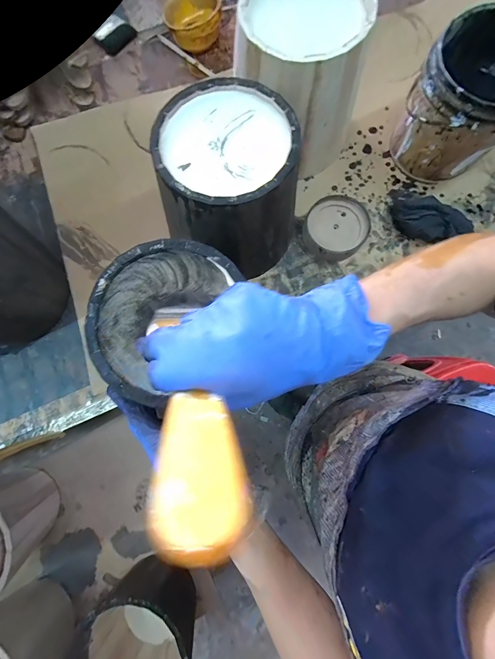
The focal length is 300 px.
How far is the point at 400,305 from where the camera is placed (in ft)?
0.68

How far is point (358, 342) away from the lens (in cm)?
18.7

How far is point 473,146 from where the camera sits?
1.460 feet

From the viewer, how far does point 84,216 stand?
1.711 ft

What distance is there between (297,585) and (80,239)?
0.58m

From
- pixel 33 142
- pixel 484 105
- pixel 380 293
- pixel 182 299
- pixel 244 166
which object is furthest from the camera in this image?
pixel 33 142

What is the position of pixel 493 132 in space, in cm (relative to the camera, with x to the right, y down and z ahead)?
(34.1, -27.8, 41.6)

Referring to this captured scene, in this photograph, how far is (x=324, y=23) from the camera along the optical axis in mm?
375

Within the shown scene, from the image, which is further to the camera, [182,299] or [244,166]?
[244,166]

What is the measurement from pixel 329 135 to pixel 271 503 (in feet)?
3.83

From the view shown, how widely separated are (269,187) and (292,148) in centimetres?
5.9

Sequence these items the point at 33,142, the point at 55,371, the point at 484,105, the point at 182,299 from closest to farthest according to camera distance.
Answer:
the point at 182,299, the point at 484,105, the point at 55,371, the point at 33,142

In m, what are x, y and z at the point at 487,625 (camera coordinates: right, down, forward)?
(0.109, 0.134, 0.150)

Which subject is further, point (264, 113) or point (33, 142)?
point (33, 142)

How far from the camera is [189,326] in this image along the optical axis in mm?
166

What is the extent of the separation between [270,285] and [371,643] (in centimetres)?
42.9

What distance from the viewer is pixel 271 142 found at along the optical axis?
347 millimetres

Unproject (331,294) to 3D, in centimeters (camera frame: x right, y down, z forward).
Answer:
(5.4, -2.4, 19.4)

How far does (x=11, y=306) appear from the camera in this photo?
370mm

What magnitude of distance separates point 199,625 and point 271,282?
1256 millimetres

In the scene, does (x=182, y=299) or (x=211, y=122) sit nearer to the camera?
(x=182, y=299)

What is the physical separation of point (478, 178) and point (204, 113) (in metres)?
0.51

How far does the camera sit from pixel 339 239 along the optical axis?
51.0 cm
